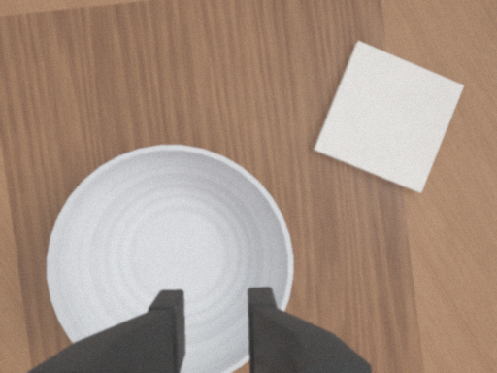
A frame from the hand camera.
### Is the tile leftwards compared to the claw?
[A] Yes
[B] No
B

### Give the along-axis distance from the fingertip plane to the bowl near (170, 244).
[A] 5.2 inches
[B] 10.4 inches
A

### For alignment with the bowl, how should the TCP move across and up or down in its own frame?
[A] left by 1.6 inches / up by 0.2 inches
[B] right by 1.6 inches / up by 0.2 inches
A

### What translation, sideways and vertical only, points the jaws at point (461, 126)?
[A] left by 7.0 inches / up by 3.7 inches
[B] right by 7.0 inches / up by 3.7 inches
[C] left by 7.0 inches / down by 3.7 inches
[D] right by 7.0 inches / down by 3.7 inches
B

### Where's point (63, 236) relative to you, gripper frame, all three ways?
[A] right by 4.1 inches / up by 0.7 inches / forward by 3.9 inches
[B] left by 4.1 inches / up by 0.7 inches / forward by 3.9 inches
B

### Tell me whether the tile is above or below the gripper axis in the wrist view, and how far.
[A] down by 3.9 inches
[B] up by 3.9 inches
B

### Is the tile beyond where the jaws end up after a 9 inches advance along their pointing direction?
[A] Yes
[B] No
B

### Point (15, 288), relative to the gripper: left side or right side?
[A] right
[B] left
B

